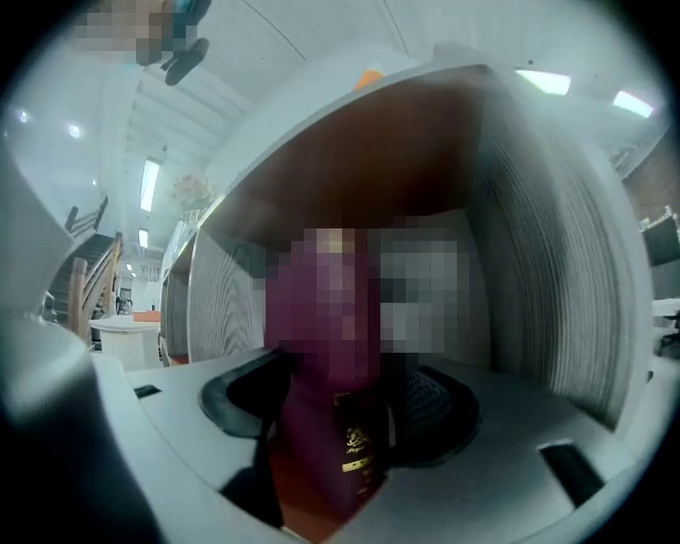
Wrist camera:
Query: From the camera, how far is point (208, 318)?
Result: The camera is 13.3 centimeters from point (208, 318).
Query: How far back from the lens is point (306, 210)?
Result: About 14.0 centimeters from the camera.
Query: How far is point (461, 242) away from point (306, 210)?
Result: It's about 15.2 centimeters.
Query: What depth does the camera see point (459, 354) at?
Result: Estimated at 12.0 centimeters.
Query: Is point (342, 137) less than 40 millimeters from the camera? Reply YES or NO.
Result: NO
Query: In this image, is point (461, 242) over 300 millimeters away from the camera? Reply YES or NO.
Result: NO
